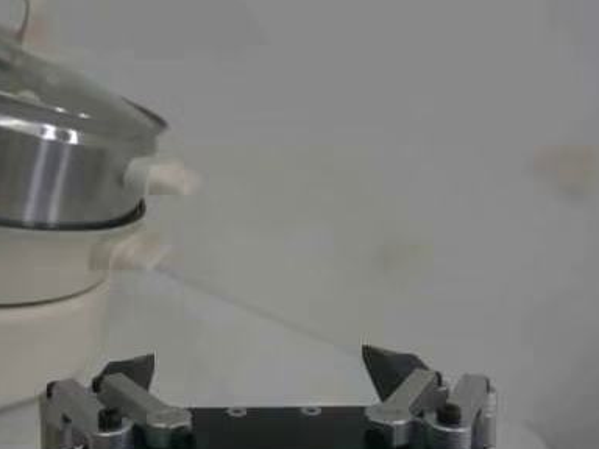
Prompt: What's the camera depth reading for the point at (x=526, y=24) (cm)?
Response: 61.5 cm

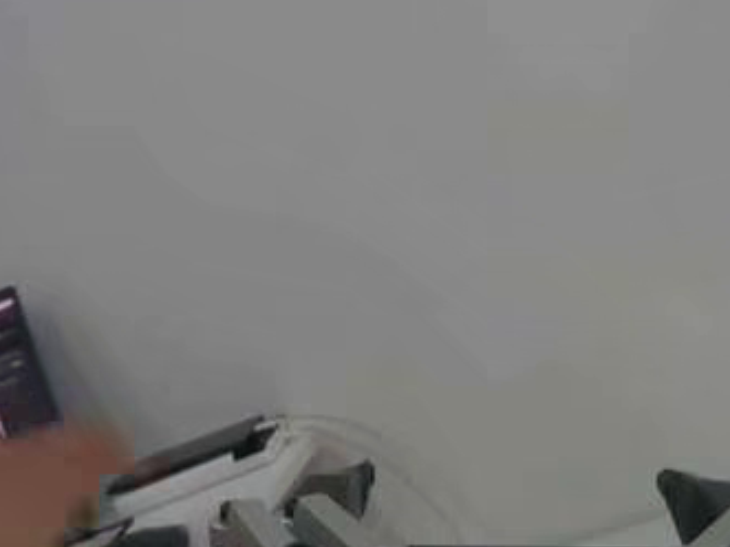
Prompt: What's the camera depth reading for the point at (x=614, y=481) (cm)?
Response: 68.0 cm

